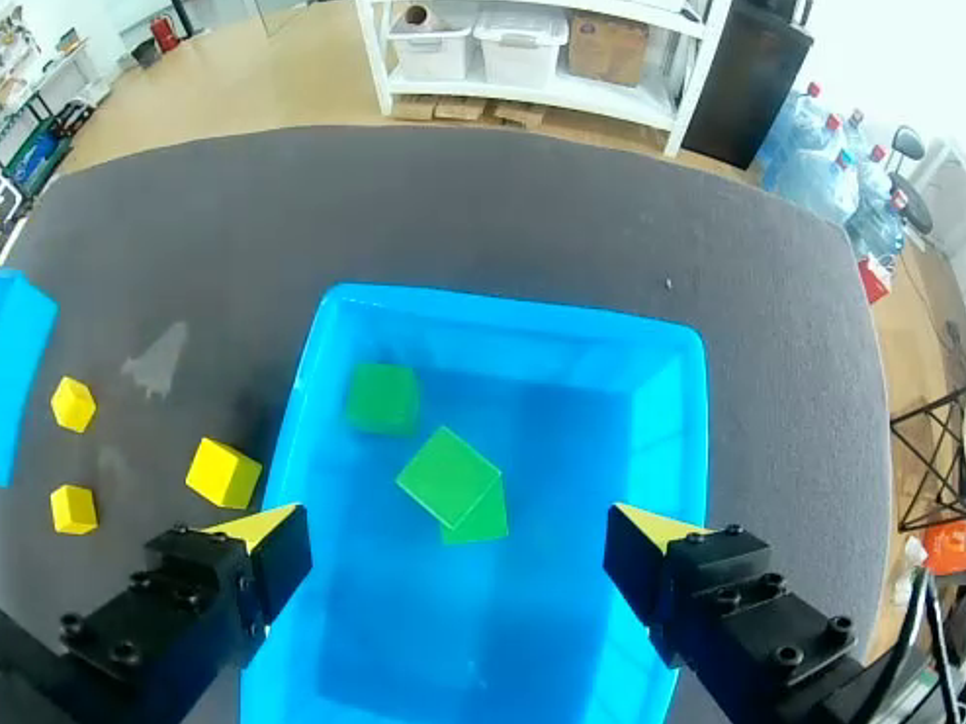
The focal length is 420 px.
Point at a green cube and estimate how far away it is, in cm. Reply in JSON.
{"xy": [448, 478], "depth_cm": 14.9}
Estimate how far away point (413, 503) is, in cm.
20.4
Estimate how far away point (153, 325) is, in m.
0.263
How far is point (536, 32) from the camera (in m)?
0.979
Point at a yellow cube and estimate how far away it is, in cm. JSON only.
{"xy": [221, 476], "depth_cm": 18.8}
